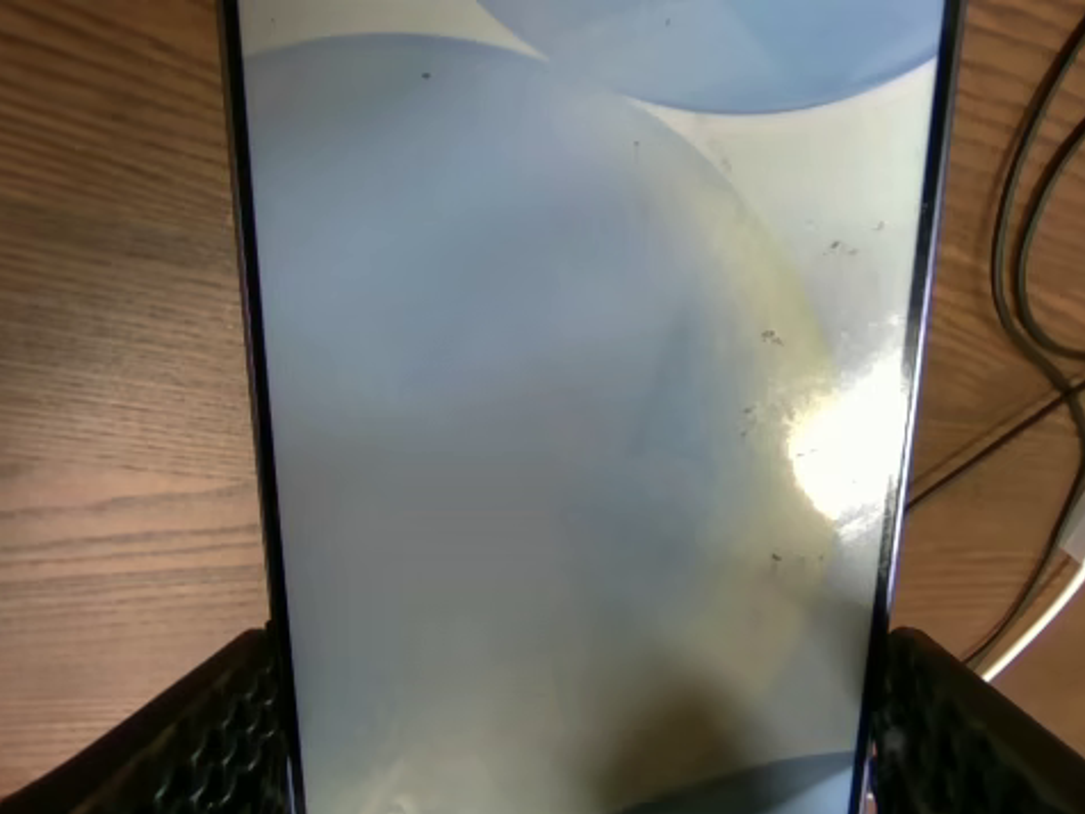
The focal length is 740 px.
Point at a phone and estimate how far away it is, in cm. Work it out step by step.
Position in the image: (586, 197)
Edges: (256, 410), (912, 410)
Size in the image = 912 - 256 = 656 px
Physical size ~ 7.4 cm
Distance = focal length * physical size / size in the image = 740 * 7.4 / 656 = 8.3 cm
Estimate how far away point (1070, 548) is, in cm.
49.0
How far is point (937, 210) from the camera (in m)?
0.081
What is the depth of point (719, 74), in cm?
7.4
